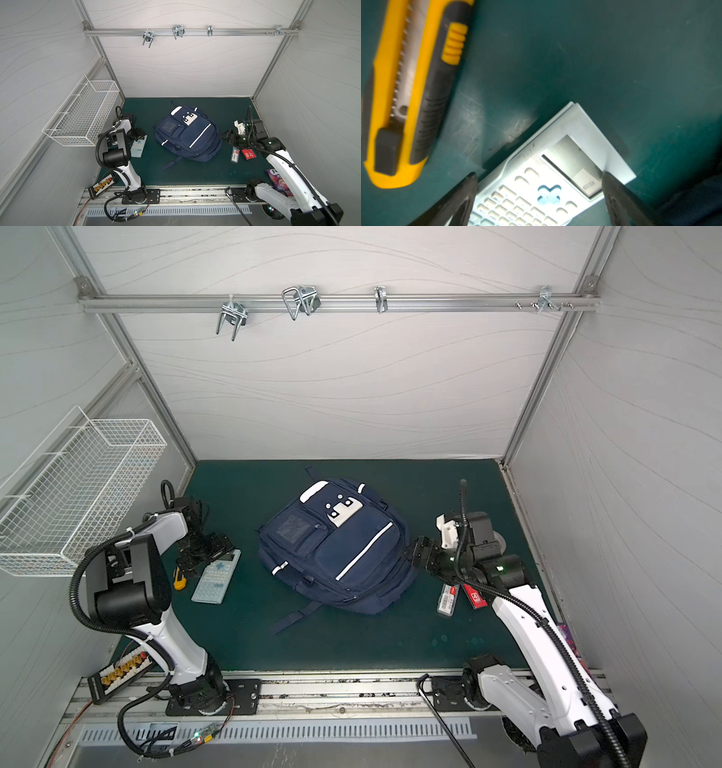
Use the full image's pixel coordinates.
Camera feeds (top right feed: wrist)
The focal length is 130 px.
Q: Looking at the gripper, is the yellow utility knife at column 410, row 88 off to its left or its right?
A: The yellow utility knife at column 410, row 88 is positioned to the gripper's left.
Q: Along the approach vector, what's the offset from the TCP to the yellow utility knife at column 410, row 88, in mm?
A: The approach-axis offset between the TCP and the yellow utility knife at column 410, row 88 is 9 millimetres.
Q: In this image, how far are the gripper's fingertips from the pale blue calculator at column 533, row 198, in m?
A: The pale blue calculator at column 533, row 198 is located 0.016 metres from the end effector's fingertips.
